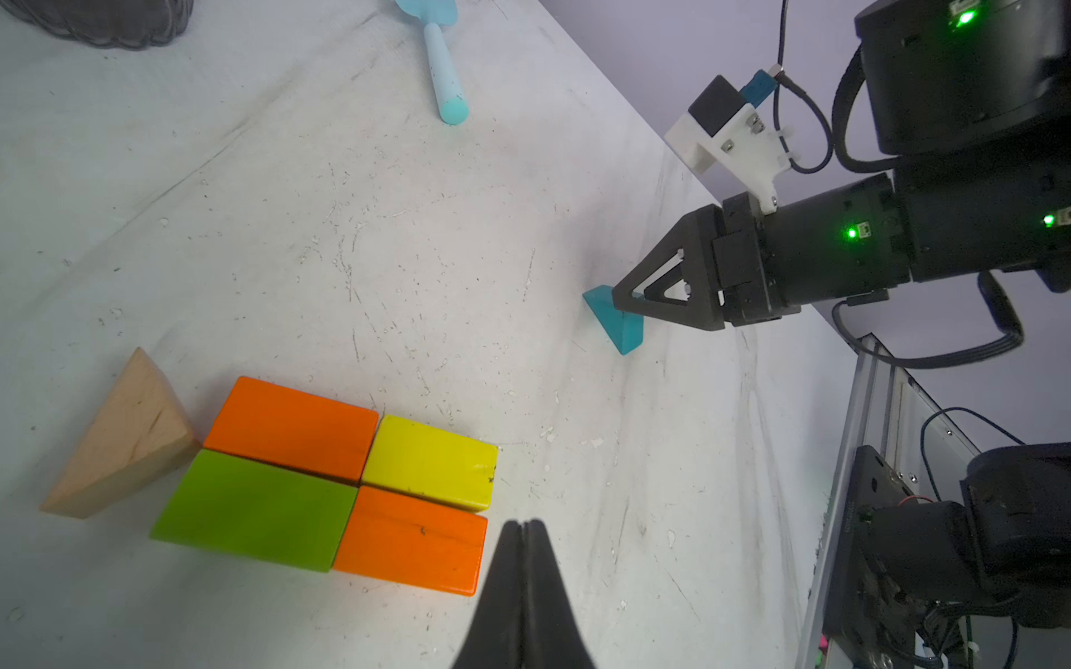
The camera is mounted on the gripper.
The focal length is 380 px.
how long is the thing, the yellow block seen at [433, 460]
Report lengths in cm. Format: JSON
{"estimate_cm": 5.9}
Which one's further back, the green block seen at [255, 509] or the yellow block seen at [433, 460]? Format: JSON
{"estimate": "yellow block"}
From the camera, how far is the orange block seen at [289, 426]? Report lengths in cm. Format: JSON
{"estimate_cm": 16.2}
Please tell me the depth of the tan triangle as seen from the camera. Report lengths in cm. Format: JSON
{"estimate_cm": 13.8}
